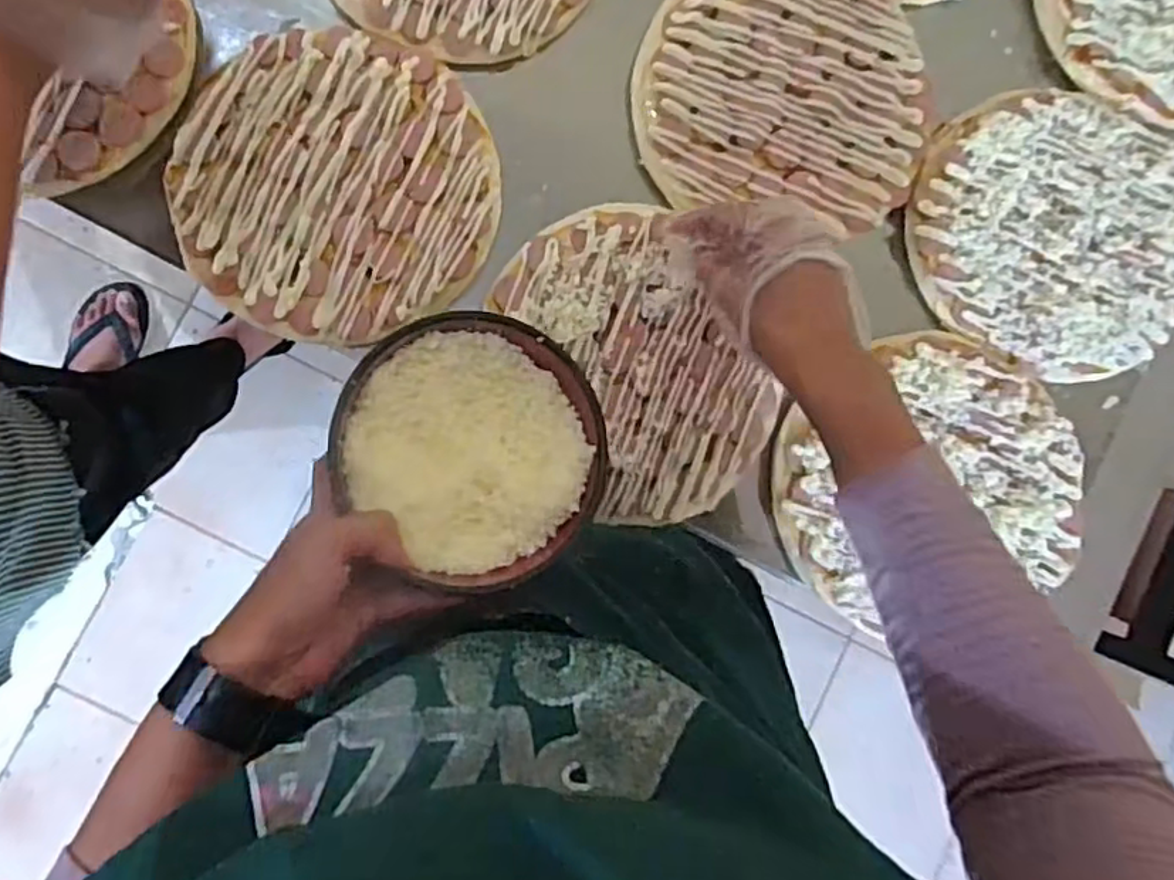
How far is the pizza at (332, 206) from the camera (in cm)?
50.7
